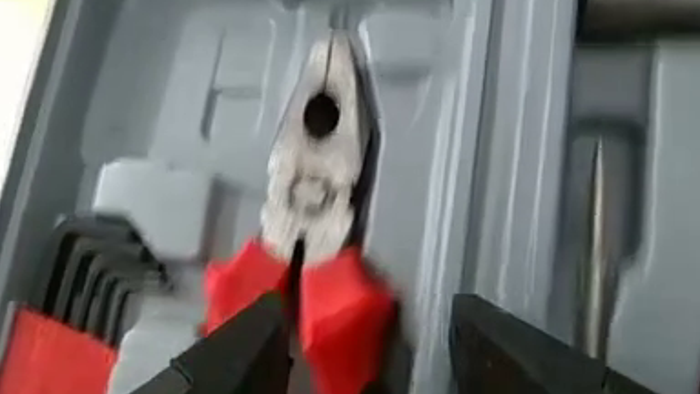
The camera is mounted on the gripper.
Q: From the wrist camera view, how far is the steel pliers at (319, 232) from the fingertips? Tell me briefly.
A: 0.032m from the fingertips.
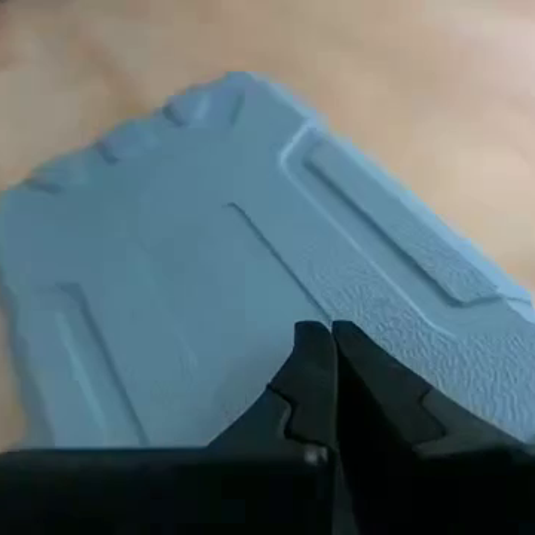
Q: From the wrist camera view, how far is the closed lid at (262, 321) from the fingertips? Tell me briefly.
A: 0.022m from the fingertips.
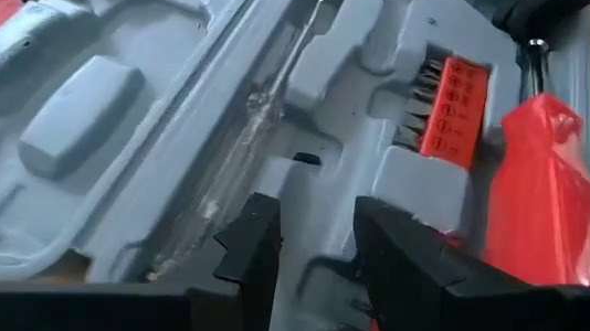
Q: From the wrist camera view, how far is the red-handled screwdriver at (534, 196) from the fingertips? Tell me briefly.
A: 0.062m from the fingertips.
